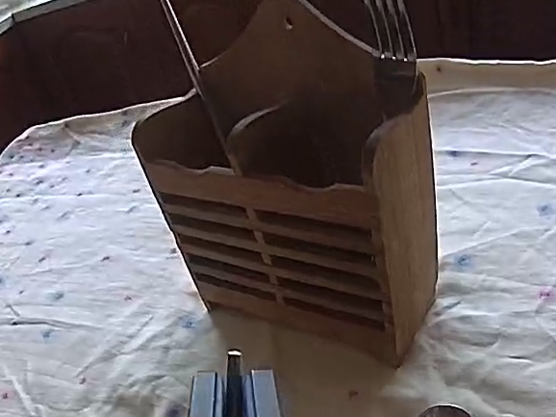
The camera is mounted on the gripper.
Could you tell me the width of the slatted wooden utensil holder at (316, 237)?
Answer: 17.7cm.
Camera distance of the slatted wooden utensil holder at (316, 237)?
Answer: 28.9cm.
